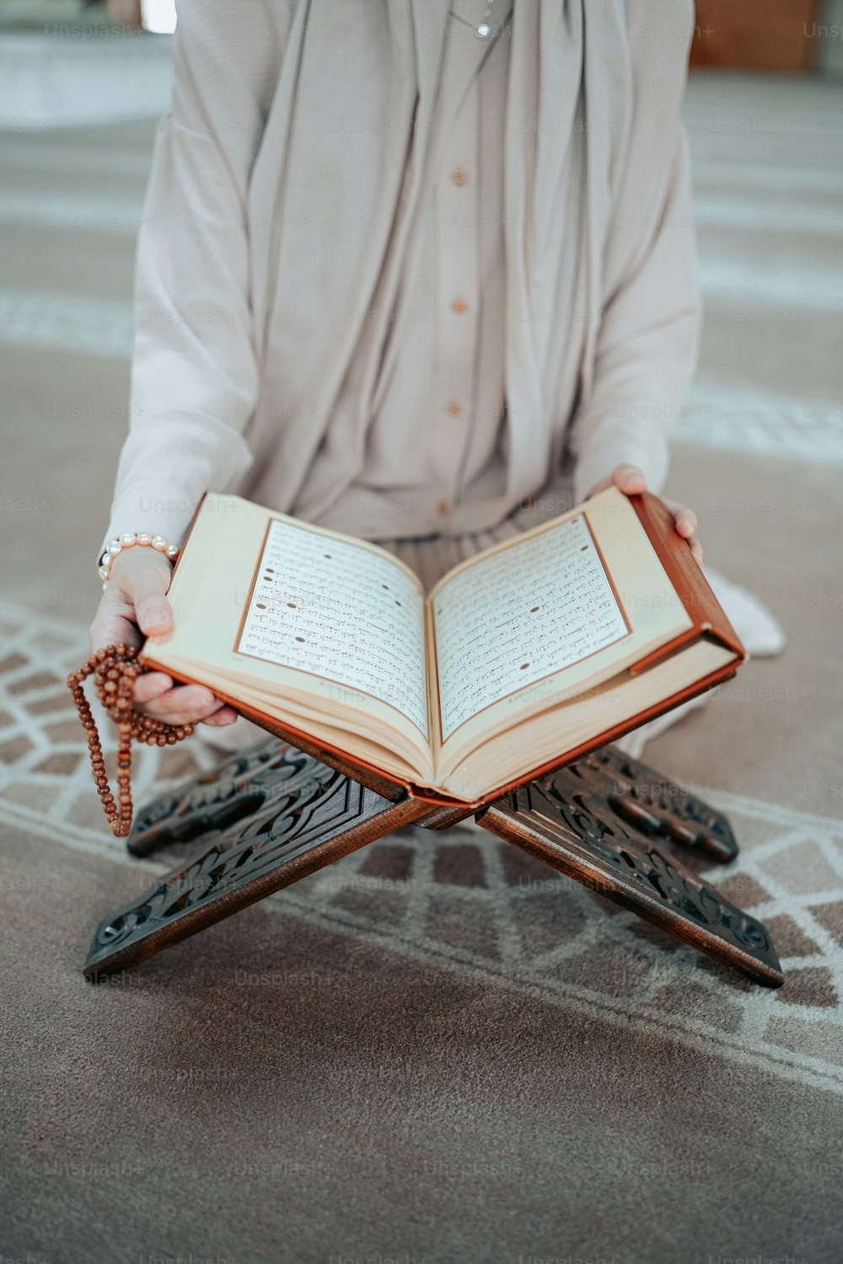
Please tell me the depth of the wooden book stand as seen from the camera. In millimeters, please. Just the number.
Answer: 930
